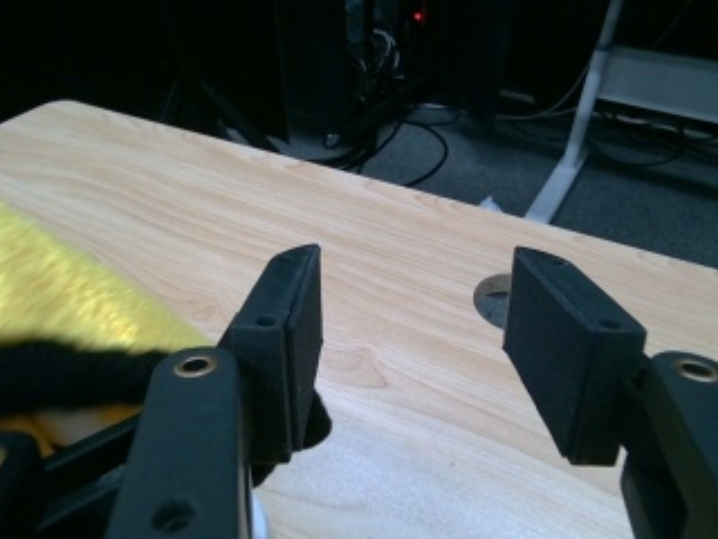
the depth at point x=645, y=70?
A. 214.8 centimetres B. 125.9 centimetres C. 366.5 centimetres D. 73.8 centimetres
B
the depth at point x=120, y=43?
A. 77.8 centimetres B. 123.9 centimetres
B
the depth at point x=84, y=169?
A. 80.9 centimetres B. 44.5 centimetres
B
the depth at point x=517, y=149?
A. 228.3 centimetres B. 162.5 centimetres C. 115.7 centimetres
B
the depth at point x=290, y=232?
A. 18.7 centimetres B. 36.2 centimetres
B
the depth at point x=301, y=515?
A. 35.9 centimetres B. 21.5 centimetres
B
